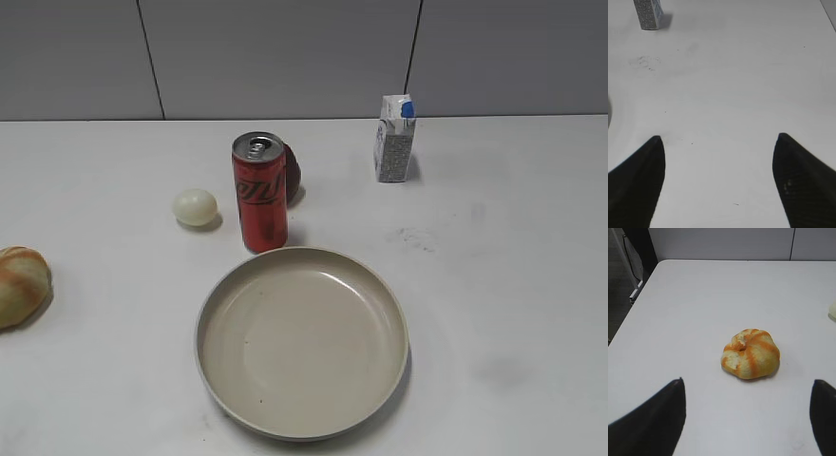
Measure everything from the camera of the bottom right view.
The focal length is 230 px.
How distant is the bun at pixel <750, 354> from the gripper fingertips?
Around 11.1 inches
